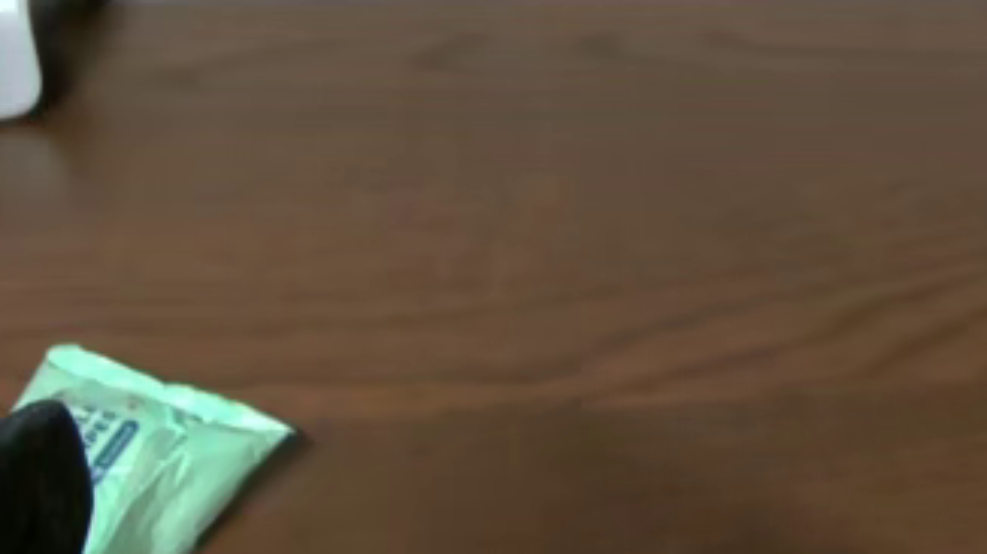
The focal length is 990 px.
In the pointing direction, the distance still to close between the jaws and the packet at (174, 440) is 0.138 metres.
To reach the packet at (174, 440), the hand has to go left.
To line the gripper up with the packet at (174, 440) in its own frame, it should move 0.111 metres left and 0.118 metres down.
